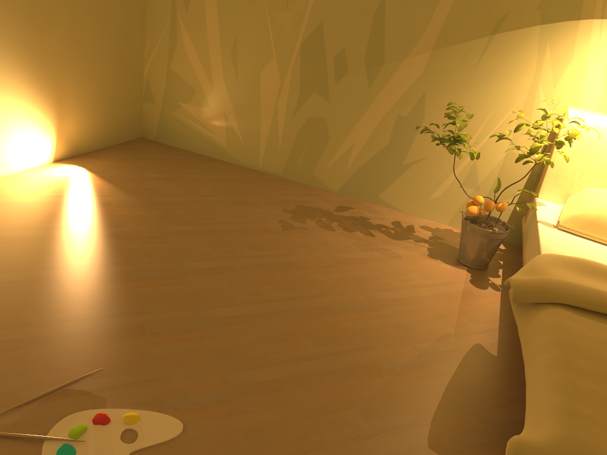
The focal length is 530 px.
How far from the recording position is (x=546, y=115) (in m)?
2.72

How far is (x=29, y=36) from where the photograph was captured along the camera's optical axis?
9.43 ft

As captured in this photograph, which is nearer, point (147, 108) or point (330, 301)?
point (330, 301)

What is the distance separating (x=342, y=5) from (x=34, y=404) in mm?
2723

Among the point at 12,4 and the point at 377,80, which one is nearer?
the point at 12,4

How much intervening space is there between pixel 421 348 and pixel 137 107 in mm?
2849

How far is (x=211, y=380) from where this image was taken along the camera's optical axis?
1.76 metres

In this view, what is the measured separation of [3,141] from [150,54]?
1.31m

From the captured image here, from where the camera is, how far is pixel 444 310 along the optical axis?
2.44 meters

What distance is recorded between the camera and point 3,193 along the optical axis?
2.79 m

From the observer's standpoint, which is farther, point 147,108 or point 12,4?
point 147,108

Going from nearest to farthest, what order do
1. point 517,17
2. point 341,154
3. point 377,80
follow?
point 517,17, point 377,80, point 341,154

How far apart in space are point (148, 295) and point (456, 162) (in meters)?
2.07

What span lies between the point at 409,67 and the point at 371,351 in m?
1.89

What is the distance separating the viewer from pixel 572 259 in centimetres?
206

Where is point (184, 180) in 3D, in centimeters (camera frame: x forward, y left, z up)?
(339, 77, 30)

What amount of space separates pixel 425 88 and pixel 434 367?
1.84 meters

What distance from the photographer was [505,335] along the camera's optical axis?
91.7 inches

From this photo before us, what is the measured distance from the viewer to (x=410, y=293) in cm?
253

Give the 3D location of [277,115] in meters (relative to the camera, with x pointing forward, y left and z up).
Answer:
(3.61, 0.18, 0.77)

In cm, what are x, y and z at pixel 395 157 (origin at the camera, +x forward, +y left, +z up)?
(342, -60, 46)

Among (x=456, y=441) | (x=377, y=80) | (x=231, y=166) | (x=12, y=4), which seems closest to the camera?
(x=456, y=441)

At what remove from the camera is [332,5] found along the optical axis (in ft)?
10.6
